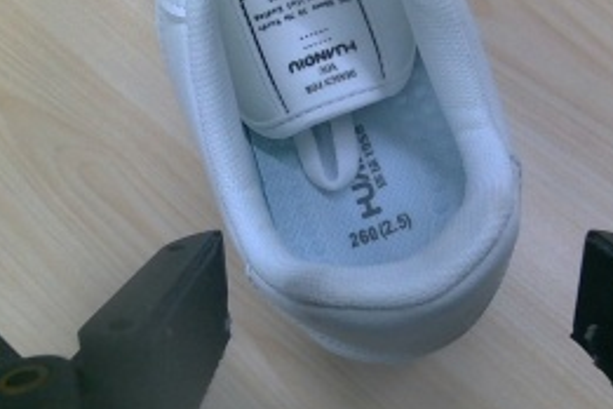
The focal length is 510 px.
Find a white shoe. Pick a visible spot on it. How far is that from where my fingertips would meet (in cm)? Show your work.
Where the fingertips would meet: at (396, 259), depth ≈ 11.2 cm
White shoe: at (327, 64), depth ≈ 15.3 cm
Ahead = object depth − fingertip depth = 15.3 − 11.2 = 4.1 cm
Right of the fingertips ≈ -1.7 cm
Down from the fingertips ≈ -5.6 cm
Total distance = √(ahead² + right² + down²) = √(4.1² + (-1.7)² + (-5.6)²) = 7.1 cm
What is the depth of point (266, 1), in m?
0.155
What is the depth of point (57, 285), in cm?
21.3
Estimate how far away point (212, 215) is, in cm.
21.5
